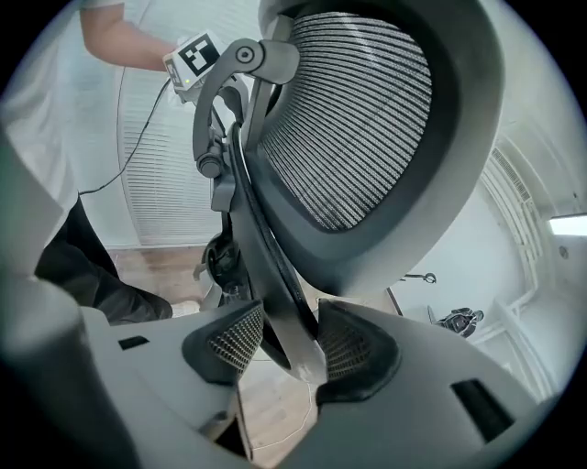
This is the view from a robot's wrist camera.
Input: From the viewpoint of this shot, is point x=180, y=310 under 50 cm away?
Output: no
